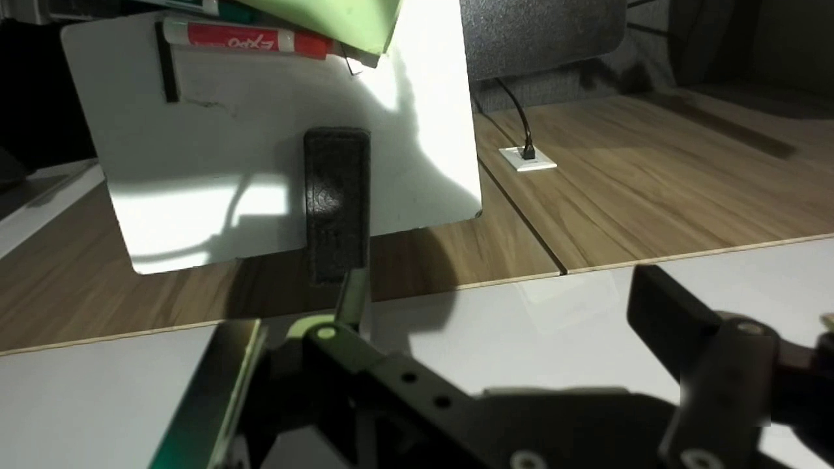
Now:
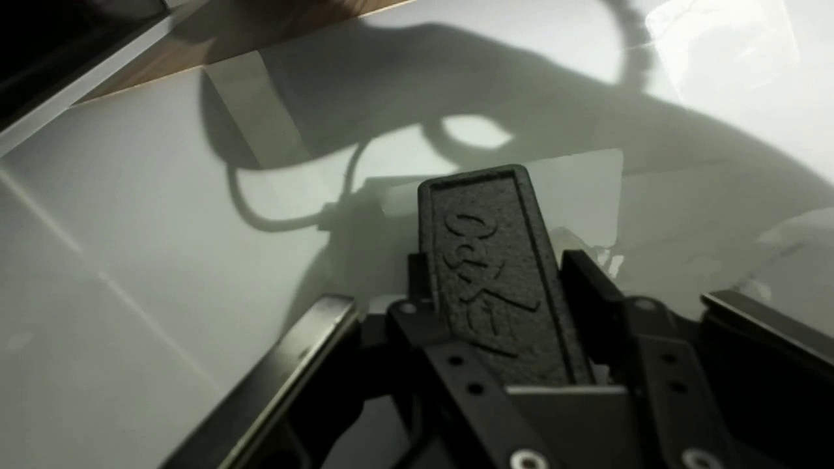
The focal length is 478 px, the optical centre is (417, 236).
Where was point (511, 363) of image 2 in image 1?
moved
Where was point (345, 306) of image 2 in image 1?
on the gripper
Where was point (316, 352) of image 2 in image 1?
on the gripper
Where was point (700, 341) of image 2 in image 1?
on the gripper
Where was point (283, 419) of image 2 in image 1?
on the gripper
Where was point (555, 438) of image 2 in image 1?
on the gripper
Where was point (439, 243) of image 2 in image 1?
moved
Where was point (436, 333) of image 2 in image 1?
on the gripper
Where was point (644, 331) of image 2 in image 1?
on the gripper
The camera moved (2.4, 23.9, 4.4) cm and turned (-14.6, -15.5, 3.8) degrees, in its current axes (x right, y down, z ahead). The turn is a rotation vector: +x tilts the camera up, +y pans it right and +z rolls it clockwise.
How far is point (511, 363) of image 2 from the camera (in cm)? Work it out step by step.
In image 1: it moved, so can't triangulate
Depth by eye ≈ 14.3 cm
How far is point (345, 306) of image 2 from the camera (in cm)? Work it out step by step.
In image 1: it moves with the camera, so can't triangulate
Depth by eye ≈ 12.0 cm
